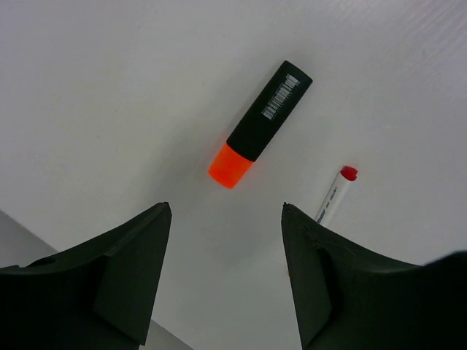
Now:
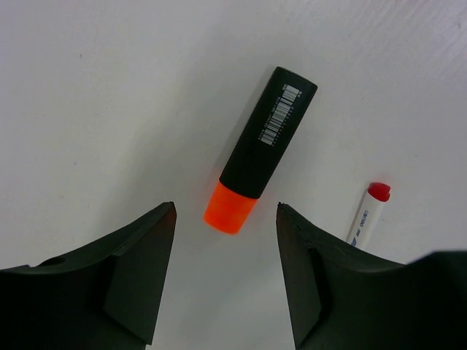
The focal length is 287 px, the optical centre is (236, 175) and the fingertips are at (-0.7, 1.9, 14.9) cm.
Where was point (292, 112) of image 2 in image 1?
[290, 96]
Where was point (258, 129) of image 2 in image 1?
[263, 105]
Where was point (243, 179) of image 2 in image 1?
[245, 143]
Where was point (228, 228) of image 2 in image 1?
[227, 183]
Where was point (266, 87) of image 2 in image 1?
[274, 74]
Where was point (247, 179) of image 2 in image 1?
[248, 144]
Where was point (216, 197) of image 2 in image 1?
[221, 155]
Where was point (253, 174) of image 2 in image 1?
[253, 140]
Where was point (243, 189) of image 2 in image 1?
[244, 152]
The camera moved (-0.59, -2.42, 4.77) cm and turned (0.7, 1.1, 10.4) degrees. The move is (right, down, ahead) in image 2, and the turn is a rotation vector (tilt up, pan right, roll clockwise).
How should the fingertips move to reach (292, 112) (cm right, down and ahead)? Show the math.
In image 1: (290, 96)
Lens distortion: small
With the camera's turn undone = (290, 96) rotated by (-0.7, -1.1, -10.4) degrees = (269, 92)
Shift in x = 269 − 292 = -23 px
Pixels from centre = 269 − 236 = 33 px
Depth = (focal length × move right − pixels from centre × move ahead) / shift = (287 × (-0.59) − 33 × 4.77) / (-23) = (-169.33 − 157.41) / (-23) = -326.74 / (-23) = 14.2 cm
Right of the camera = (x − centre x) × depth / focal length = (292 − 236) × 14.2 / 287 = 2.8 cm
Down from the camera = (y − centre y) × depth / focal length = (112 − 175) × 14.2 / 287 = -3.1 cm
From the fingertips = (right, down, depth) − fingertips = (2.8, -3.1, 14.2) − (-0.7, 1.9, 14.9) = (3.5, -5.0, -0.7) cm
Between the fingers? no
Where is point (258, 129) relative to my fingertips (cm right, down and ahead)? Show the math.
In image 1: (263, 105)
Lens distortion: small
With the camera's turn undone = (263, 105) rotated by (-0.7, -1.1, -10.4) degrees = (245, 106)
Shift in y = 106 − 129 = -23 px
Pixels from centre = 106 − 175 = -69 px
Depth = (focal length × move down − pixels from centre × move ahead) / shift = (287 × (-2.42) − (-69) × 4.77) / (-23) = (-694.54 − (-329.13)) / (-23) = -365.41 / (-23) = 15.9 cm
Right of the camera = (x − centre x) × depth / focal length = (258 − 236) × 15.9 / 287 = 1.2 cm
Down from the camera = (y − centre y) × depth / focal length = (129 − 175) × 15.9 / 287 = -2.5 cm
From the fingertips = (right, down, depth) − fingertips = (1.2, -2.5, 15.9) − (-0.7, 1.9, 14.9) = (1.9, -4.4, 1.0) cm
Between the fingers? no
